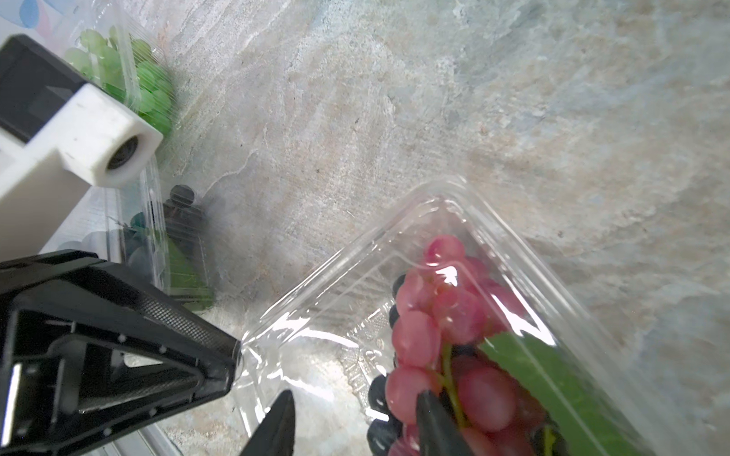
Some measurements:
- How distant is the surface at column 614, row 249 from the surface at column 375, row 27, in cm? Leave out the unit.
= 21.7
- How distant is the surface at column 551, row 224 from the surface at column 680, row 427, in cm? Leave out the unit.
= 9.8
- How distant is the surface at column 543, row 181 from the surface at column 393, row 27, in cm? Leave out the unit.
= 15.6
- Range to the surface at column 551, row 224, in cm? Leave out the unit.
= 16.3
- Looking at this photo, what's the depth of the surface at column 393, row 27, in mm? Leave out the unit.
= 233
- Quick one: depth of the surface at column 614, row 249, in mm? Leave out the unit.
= 150
